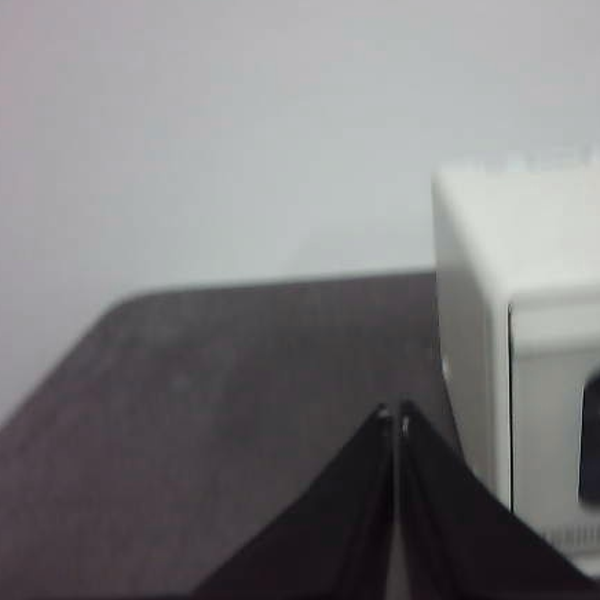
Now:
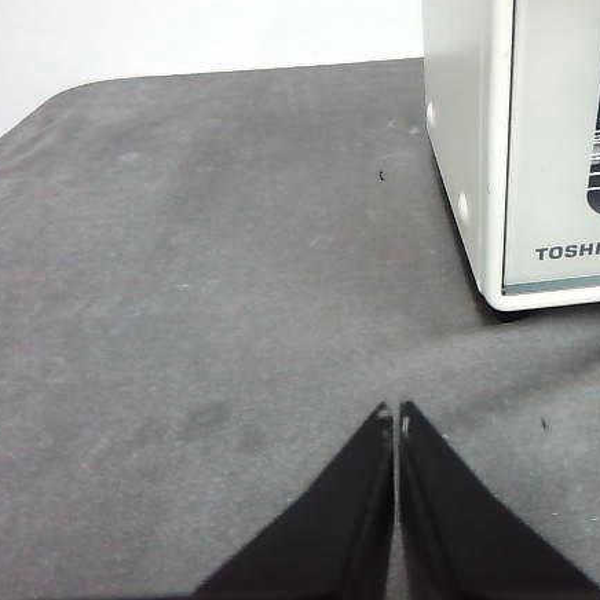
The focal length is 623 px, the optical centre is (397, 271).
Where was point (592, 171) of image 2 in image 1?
[581, 472]
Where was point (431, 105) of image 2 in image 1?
[446, 359]
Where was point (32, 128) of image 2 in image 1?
[92, 344]
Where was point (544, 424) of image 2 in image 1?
out of view
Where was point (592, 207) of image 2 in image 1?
[583, 500]
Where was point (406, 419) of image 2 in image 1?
on the gripper
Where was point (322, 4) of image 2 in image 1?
[348, 230]
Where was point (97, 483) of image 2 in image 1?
out of view
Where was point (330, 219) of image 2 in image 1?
hidden
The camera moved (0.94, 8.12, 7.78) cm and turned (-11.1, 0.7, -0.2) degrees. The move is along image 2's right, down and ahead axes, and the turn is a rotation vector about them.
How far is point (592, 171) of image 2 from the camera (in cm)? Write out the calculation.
Same point in image 1: (581, 472)
Lens distortion: small
Without the rotation = (581, 472) rotated by (11.1, -0.7, 0.2) degrees = (565, 345)
Shift in y = 345 − 171 = 174 px
Pixels from centre = 345 − 271 = 74 px
Depth = (focal length × move down − pixels from centre × move ahead) ÷ shift = (623 × 8.12 − 74 × 7.78) ÷ 174 = (5058.76 − 575.72) ÷ 174 = 4483.04 ÷ 174 = 25.8 cm
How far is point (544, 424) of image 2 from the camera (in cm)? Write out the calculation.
Same point in image 1: out of view, so can't triangulate
Depth by eye ≈ 25.6 cm
